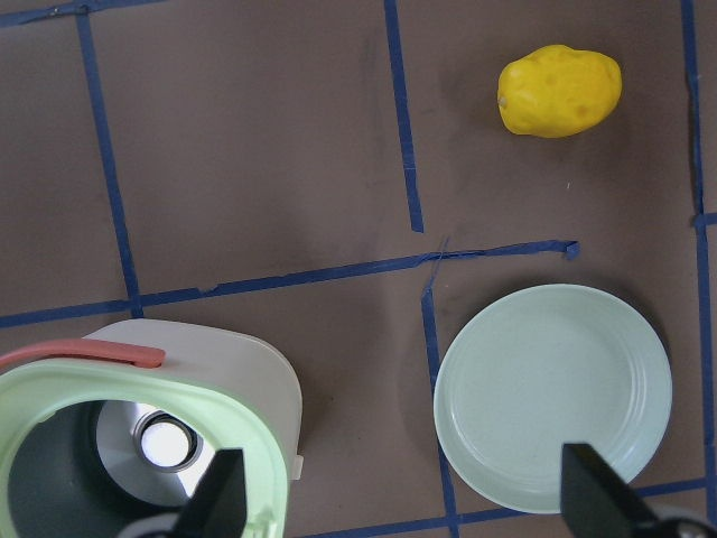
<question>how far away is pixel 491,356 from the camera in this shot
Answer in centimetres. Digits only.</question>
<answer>44.1</answer>
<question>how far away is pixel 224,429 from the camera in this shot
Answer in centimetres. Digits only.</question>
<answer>27.8</answer>
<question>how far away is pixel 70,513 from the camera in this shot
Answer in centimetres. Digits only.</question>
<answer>36.5</answer>
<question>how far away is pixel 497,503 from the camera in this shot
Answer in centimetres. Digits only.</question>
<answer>47.2</answer>
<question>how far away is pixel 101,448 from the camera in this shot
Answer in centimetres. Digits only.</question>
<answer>40.4</answer>
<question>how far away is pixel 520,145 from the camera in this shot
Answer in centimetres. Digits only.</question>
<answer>42.9</answer>
